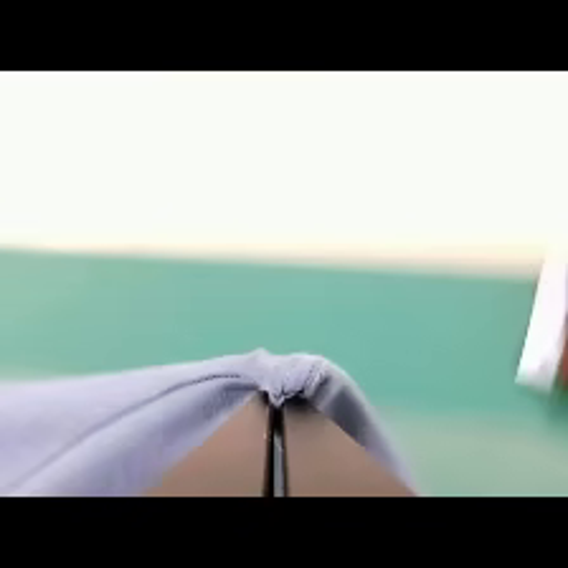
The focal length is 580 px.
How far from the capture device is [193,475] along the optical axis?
0.112 metres

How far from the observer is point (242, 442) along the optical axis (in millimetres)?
128

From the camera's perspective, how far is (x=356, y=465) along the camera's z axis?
0.385ft

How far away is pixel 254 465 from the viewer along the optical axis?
0.117 meters
